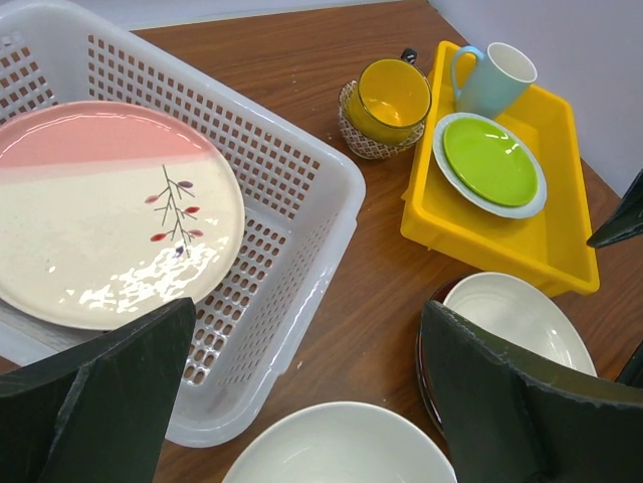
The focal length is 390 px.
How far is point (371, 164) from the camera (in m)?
0.519
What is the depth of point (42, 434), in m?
0.069
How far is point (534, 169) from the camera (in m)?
0.554
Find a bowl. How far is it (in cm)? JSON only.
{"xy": [498, 302], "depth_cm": 42.6}
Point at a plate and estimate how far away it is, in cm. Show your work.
Pixel: (485, 156)
Endpoints: (452, 121), (530, 200)
Apparent size = sqrt((530 - 452)^2 + (200 - 121)^2) = 111 px
Physical size: about 15.0 cm
Depth = focal length * physical size / apparent size = 390 * 15.0 / 111 = 52.7 cm
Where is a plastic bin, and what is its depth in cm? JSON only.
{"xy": [63, 54], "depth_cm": 36.8}
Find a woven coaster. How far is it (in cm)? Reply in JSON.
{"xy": [367, 148], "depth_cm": 47.2}
